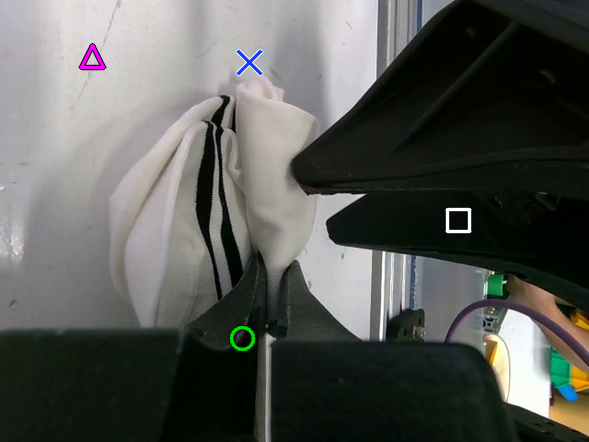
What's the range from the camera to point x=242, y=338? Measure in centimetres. 6.9 cm
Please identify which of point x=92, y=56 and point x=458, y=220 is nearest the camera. Point x=92, y=56
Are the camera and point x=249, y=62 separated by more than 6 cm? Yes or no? Yes
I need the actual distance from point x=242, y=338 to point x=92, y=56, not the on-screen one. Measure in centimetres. 8.8 cm
